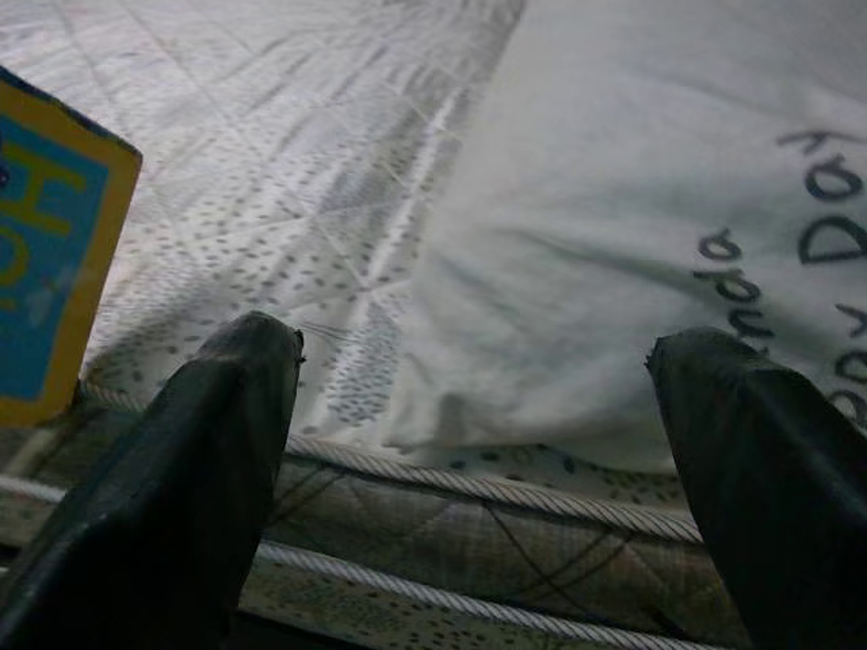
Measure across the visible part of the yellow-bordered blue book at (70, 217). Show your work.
Actual size ≈ 15.6 cm
Edges: (70, 109), (70, 401)
Size in pixels = 401 - 109 = 292 px
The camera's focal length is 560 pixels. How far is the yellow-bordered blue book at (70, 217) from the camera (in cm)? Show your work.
Depth = focal length · actual size / size in pixels = 560 · 15.6 / 292 = 29.9 cm
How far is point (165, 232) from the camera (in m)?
0.417
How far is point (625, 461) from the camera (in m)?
0.246
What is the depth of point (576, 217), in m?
0.243
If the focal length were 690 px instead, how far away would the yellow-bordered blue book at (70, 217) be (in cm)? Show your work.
Depth = focal length · actual size / size in pixels = 690 · 15.6 / 292 = 36.9 cm
